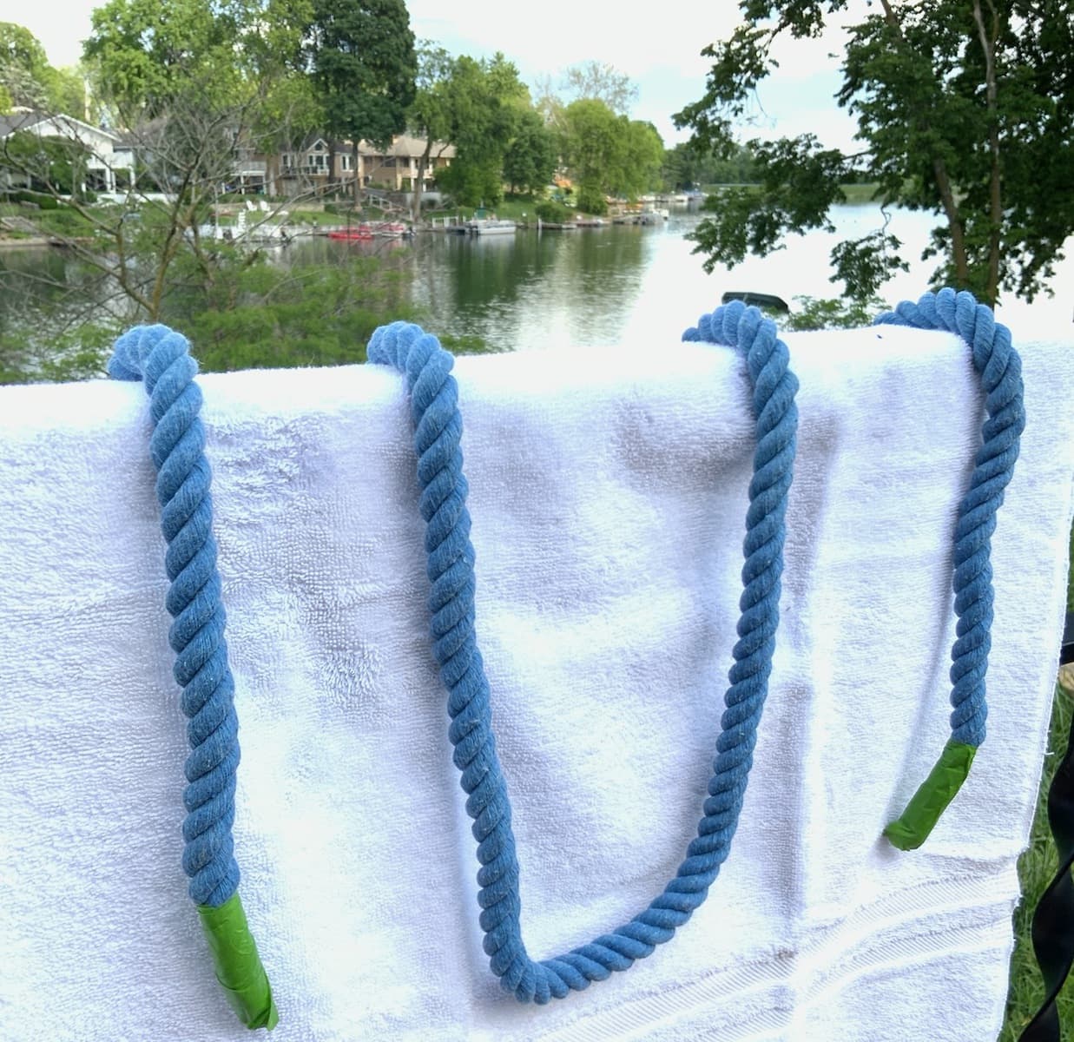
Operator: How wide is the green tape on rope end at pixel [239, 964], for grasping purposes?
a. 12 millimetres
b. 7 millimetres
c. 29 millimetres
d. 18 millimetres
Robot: c.
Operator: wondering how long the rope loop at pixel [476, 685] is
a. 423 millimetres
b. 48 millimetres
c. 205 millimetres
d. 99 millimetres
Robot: a.
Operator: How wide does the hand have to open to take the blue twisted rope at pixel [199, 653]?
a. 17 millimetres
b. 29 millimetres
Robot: b.
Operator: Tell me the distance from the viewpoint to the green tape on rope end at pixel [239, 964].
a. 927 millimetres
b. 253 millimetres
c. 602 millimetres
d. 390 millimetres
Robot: a.
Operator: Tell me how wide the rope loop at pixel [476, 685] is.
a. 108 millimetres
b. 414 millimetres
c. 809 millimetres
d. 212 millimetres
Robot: d.
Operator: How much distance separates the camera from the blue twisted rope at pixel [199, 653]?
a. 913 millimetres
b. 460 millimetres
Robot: a.
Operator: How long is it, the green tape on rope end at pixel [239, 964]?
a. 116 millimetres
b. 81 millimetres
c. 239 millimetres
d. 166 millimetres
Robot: b.
